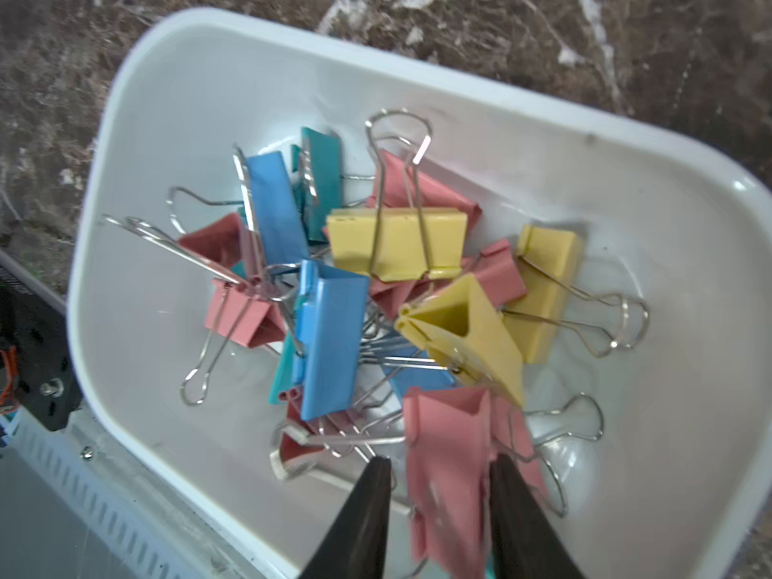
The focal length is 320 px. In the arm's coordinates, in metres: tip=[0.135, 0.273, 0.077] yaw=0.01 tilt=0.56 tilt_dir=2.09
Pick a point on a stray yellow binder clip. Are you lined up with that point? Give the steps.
Stray yellow binder clip: pixel (549, 248)
Where the gripper would land: (475, 404)
Error right in the picture ≈ 0.034 m
Error up in the picture ≈ 0.067 m
Picture right, in the arm's axes = (cos(yaw), sin(yaw)) = (cos(0.01), sin(0.01)) = (1.000, 0.010)
Picture up, in the arm's axes = (-sin(yaw), cos(yaw)) = (-0.010, 1.000)
Move = error right × picture right + error up × picture up = 0.034 × (1.000, 0.010) + 0.067 × (-0.010, 1.000) = (0.033, 0.067) m
Target = tip + move = (0.135, 0.273) + (0.033, 0.067) = (0.168, 0.340) m
Length of the move = √(0.033² + 0.067²) = 0.075 m
Lined up (within 0.02 m)? 0.075 ≥ 0.02, so no
